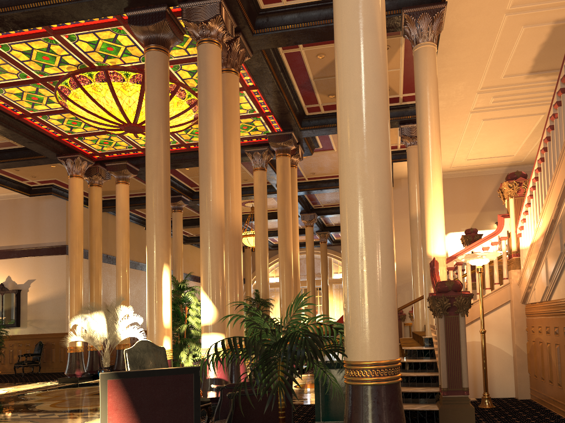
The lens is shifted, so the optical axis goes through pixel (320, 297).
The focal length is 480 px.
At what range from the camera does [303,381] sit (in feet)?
33.6

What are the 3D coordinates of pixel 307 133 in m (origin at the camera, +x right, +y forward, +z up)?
(-0.37, 11.76, 4.01)

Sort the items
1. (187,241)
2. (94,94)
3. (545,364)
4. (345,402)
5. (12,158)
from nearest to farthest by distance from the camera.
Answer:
(345,402), (545,364), (94,94), (12,158), (187,241)

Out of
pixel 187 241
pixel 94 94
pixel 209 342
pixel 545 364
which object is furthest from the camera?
pixel 187 241

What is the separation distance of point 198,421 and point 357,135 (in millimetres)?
2173

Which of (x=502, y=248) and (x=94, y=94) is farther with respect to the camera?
(x=94, y=94)

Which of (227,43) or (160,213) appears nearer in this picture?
(160,213)

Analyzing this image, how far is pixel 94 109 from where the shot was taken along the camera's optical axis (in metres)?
9.71

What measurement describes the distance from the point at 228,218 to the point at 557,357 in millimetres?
5087

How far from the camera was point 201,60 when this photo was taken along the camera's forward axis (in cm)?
695

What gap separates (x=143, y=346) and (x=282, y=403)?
2684 mm

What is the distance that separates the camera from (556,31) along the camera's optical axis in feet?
28.6

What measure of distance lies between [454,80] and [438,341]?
283 inches

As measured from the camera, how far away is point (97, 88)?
918 cm

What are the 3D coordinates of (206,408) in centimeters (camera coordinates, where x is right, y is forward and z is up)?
(-125, 531, -124)

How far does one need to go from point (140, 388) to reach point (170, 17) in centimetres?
622

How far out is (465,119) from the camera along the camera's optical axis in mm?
12373

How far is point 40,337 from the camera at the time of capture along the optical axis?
53.7ft

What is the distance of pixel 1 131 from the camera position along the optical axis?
10.9 m

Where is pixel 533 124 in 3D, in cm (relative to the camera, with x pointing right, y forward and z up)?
(565, 1285, 463)

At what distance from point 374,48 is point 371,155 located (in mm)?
706

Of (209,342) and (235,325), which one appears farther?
(235,325)

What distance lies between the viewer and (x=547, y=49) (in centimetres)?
928
